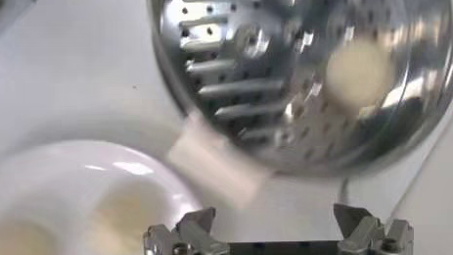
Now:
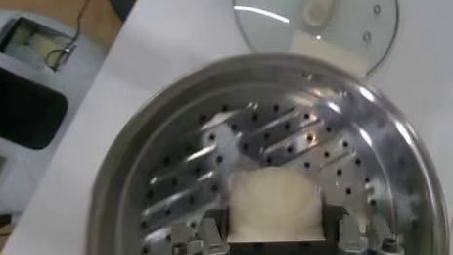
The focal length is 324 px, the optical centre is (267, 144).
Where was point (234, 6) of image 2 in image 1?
out of view
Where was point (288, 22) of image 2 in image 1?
out of view
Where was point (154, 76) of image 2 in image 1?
out of view
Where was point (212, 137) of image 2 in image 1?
out of view
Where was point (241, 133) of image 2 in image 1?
out of view
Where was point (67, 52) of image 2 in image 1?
out of view
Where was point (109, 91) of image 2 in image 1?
out of view
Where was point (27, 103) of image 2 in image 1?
out of view
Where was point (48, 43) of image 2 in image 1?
out of view
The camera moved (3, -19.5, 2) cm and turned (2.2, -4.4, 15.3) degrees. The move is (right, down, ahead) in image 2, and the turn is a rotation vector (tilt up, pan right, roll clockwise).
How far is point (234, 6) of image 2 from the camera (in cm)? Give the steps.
Same point in image 1: out of view, so can't triangulate
Estimated depth ≈ 50.2 cm
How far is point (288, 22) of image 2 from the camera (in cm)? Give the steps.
Same point in image 1: out of view, so can't triangulate
Estimated depth ≈ 51.5 cm
